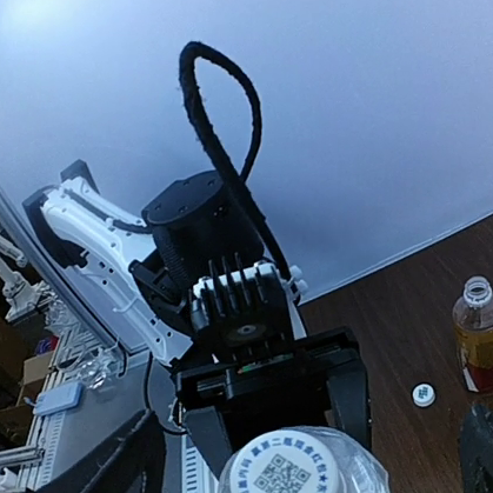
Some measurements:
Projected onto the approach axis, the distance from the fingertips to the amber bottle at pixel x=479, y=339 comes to 26 cm.
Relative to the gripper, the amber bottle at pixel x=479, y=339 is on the right.
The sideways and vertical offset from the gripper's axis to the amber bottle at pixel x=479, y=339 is 19 cm to the right and 19 cm down.
